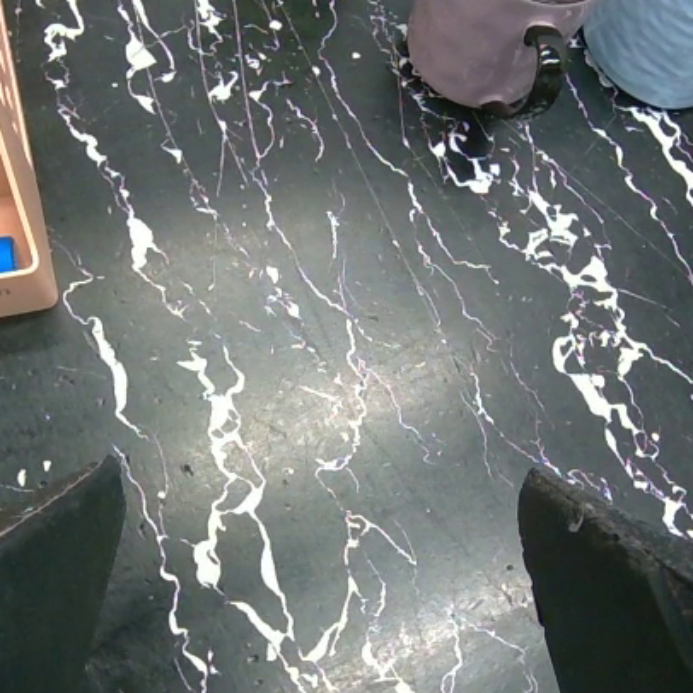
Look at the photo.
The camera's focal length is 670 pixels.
1. How far would my fingertips travel in a straight line to get to the light blue mug at (669, 41), in inches? Round it. Leave out the unit.
14
2. whats the distance gripper tips -> the mauve cup at (487, 40)
Answer in inches. Round it. Leave out the unit.
11
